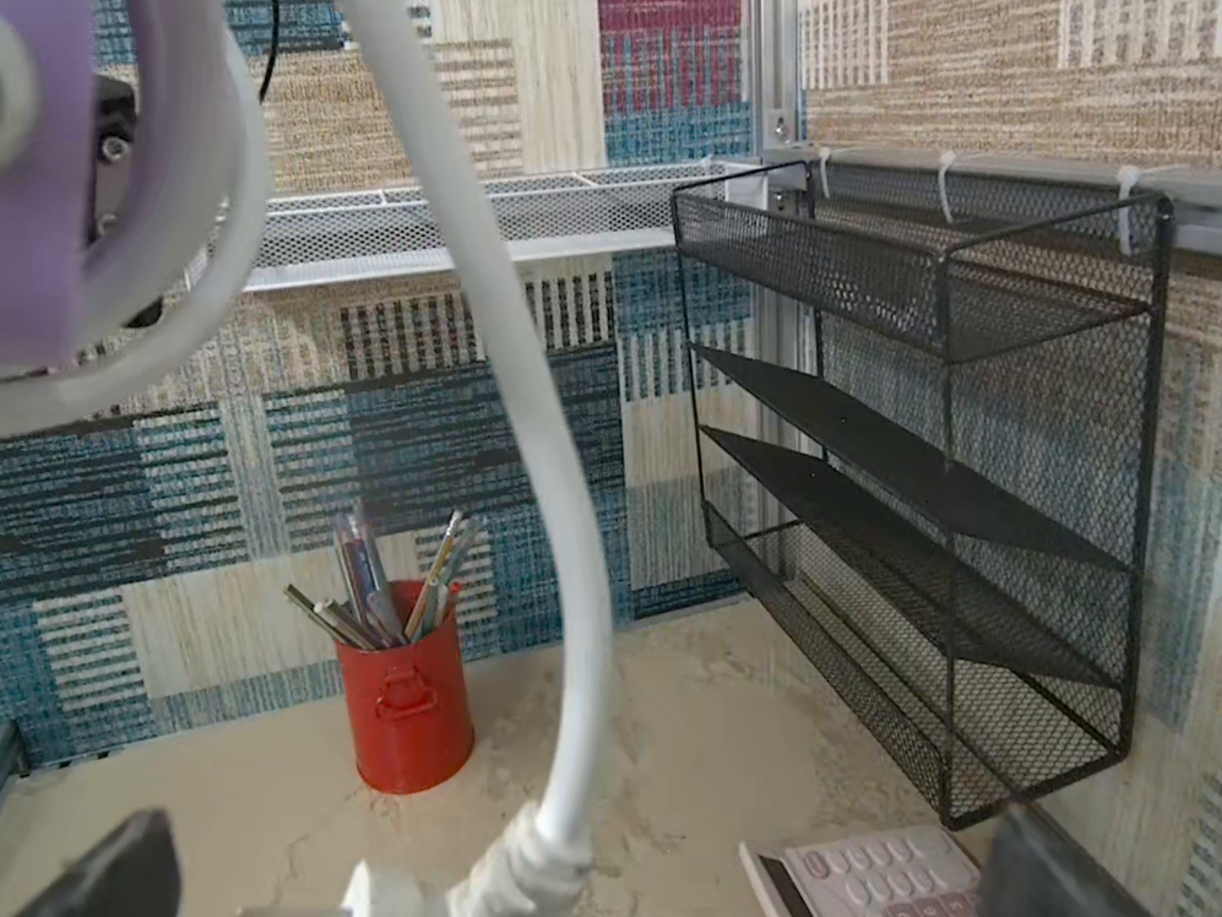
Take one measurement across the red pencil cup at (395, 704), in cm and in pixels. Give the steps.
Physical size ≈ 8.4 cm
Edges: (348, 713), (464, 693)
Size in the image = √((464 − 348)² + (713 − 693)²) = 118 px
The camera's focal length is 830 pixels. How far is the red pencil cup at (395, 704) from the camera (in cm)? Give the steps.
Depth = focal length × physical size / size in the image = 830 × 8.4 / 118 = 59.1 cm
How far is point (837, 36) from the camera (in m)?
0.663
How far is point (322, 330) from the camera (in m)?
0.713
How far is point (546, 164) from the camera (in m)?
0.725
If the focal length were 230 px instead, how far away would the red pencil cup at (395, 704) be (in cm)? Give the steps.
Depth = focal length × physical size / size in the image = 230 × 8.4 / 118 = 16.4 cm
